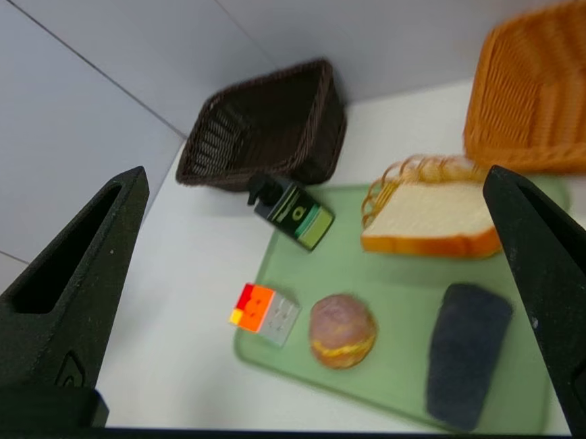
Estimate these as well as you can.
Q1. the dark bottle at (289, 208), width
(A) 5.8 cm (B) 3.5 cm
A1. A

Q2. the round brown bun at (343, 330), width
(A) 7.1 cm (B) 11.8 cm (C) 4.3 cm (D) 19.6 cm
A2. A

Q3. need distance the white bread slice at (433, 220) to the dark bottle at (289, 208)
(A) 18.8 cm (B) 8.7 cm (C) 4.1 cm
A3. A

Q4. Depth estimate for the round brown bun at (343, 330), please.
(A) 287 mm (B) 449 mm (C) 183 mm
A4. B

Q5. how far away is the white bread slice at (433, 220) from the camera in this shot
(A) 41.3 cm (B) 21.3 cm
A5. A

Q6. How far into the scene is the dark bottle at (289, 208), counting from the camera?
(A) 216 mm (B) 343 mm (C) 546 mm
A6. C

